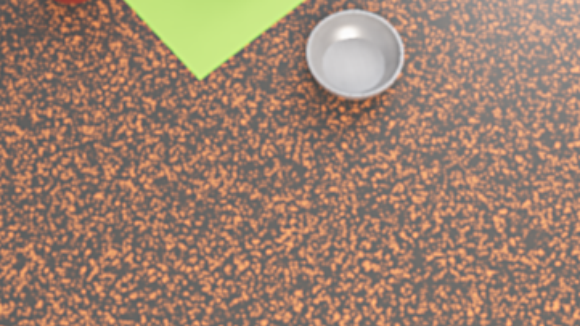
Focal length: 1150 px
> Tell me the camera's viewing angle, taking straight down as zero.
about 22 deg
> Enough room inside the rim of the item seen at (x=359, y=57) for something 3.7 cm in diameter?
yes
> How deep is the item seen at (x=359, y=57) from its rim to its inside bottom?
about 2.2 cm
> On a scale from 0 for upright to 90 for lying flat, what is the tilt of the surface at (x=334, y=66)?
about 90 deg
